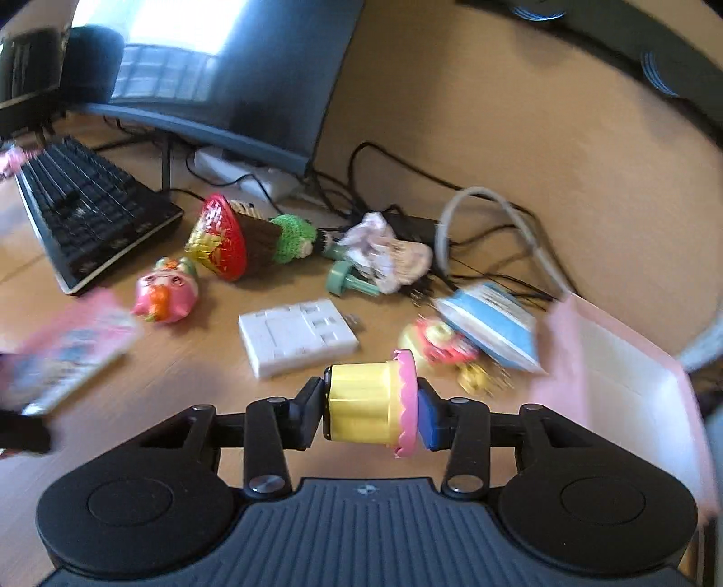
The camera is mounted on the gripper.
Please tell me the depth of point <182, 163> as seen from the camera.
~0.407 m

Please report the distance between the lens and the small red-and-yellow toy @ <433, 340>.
~0.259 m

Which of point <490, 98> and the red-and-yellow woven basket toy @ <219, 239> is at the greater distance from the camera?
point <490, 98>

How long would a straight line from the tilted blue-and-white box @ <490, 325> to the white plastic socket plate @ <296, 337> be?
~0.146 m

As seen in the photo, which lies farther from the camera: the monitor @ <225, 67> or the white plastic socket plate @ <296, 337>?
the monitor

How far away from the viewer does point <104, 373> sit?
~0.168 m

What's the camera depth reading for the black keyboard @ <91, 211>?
~0.226 m

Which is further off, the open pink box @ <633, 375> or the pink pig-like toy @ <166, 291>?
the open pink box

